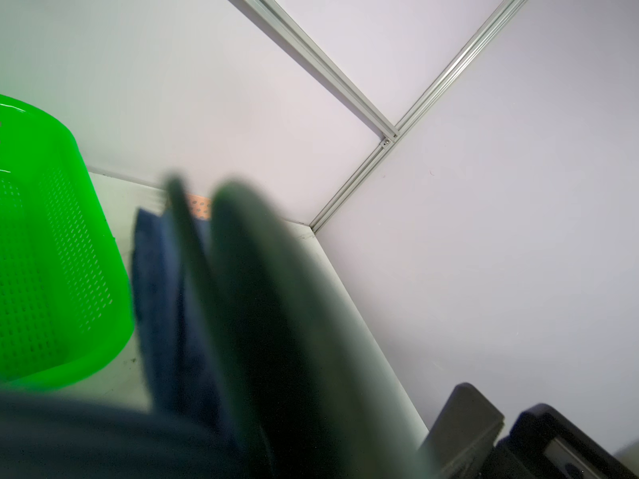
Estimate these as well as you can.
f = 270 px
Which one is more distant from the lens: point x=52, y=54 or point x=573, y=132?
point x=573, y=132
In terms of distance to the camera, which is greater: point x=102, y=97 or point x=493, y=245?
point x=493, y=245
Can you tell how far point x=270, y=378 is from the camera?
approximately 11.0 cm
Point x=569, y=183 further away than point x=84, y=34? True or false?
true
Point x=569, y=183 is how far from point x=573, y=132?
approximately 10.2 cm
